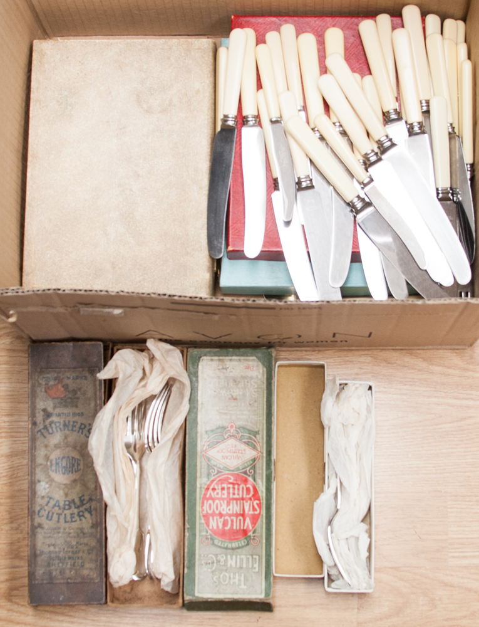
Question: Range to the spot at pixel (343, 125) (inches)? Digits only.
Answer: 31.8

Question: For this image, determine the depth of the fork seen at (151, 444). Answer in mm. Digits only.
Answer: 838

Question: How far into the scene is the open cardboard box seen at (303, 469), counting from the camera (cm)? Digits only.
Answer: 85.1

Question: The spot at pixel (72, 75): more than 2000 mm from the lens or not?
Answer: no

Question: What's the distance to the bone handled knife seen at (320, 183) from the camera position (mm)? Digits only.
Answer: 811

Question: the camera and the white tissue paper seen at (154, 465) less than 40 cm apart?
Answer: no

